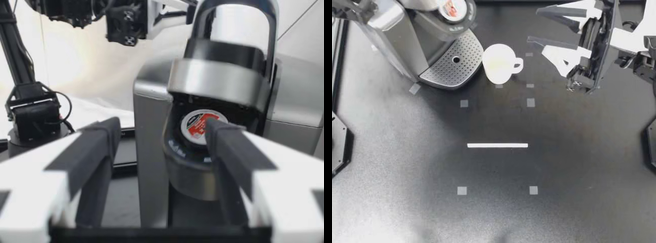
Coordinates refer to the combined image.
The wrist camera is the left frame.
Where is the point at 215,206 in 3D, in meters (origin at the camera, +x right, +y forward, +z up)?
(0.079, 0.464, -0.115)

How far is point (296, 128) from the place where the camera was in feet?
1.21

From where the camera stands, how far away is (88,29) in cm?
98.6

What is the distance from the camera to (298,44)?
0.71m

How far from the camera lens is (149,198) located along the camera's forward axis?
50.2 centimetres

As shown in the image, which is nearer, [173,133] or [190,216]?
[173,133]

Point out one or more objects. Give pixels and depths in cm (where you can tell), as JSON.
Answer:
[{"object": "red-topped capsule", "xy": [200, 124], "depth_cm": 31.3}, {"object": "raised lid", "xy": [238, 20]}]

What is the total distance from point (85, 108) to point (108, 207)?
491 mm

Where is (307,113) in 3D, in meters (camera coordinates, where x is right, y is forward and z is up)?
(0.166, 0.365, 0.014)

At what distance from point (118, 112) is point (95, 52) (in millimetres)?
201

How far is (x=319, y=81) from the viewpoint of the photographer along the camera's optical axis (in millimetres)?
381

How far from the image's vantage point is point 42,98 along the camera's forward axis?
65.9 centimetres

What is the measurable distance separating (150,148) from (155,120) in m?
0.05

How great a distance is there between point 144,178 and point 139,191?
30 mm

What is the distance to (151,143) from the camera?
448mm

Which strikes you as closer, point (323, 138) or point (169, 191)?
point (323, 138)

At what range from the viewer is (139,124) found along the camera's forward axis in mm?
441

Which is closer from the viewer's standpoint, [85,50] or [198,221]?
[198,221]
